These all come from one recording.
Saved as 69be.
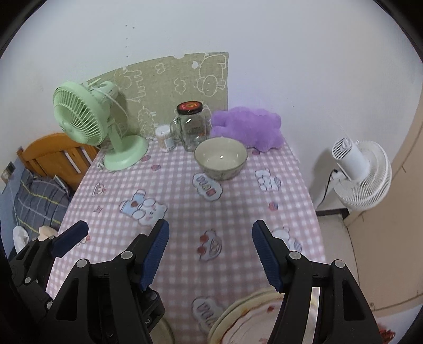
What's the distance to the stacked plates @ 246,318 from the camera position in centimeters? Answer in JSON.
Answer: {"value_cm": 17.2}
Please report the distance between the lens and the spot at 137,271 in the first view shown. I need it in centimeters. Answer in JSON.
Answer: {"value_cm": 6.6}
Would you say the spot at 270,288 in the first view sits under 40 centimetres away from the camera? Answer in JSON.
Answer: {"value": true}
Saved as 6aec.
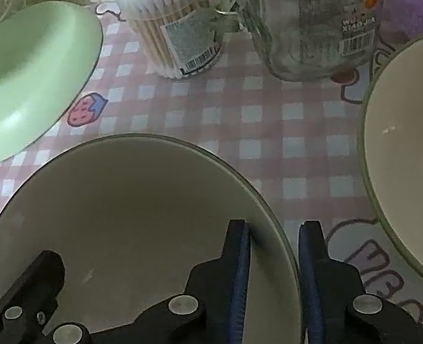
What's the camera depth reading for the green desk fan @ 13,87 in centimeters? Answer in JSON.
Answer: {"value_cm": 25.6}
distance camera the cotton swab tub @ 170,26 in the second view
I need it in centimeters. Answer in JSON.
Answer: {"value_cm": 20.2}
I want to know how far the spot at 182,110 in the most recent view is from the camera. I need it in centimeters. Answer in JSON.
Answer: {"value_cm": 22.9}
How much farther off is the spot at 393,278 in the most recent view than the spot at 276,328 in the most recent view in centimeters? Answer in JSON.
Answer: {"value_cm": 5.1}
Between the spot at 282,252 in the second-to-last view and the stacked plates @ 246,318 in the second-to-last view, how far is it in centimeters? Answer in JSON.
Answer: {"value_cm": 18.9}
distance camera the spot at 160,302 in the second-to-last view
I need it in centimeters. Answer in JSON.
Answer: {"value_cm": 6.7}
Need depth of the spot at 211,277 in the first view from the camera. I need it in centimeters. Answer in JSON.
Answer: {"value_cm": 26.3}
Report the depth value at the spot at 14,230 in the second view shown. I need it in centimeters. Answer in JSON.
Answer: {"value_cm": 14.0}
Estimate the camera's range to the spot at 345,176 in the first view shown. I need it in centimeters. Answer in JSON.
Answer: {"value_cm": 44.8}
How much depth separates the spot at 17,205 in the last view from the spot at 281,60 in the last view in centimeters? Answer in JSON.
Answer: {"value_cm": 6.7}
